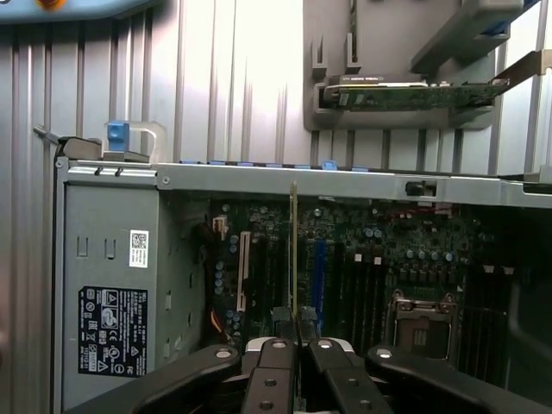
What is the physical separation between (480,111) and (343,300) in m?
0.240

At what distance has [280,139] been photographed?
0.384 meters

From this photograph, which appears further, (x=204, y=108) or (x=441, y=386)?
(x=204, y=108)

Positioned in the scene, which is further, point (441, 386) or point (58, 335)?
point (58, 335)

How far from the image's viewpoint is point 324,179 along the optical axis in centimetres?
21.9

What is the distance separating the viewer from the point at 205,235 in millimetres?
309

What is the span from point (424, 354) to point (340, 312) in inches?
4.03

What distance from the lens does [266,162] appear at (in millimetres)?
385

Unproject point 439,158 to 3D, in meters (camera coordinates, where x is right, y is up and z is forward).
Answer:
(0.184, 0.059, 0.378)

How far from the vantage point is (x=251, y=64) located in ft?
1.252

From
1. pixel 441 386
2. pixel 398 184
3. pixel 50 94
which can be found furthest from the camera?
pixel 50 94

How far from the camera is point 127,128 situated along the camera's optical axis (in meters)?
0.235

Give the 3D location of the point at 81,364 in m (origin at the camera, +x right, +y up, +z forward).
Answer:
(-0.138, -0.109, 0.239)

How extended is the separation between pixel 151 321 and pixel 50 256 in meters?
0.248

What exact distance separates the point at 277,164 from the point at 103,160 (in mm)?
185

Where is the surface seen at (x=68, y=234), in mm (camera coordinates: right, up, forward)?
(-144, -16, 234)

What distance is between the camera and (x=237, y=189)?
222mm

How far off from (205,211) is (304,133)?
14.1 cm

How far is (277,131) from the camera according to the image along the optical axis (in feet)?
1.258

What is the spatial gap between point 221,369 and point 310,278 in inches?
11.45

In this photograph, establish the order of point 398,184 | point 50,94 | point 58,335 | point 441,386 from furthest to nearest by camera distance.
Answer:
1. point 50,94
2. point 58,335
3. point 398,184
4. point 441,386

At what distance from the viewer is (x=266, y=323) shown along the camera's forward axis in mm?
378

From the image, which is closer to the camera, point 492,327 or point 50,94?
point 492,327
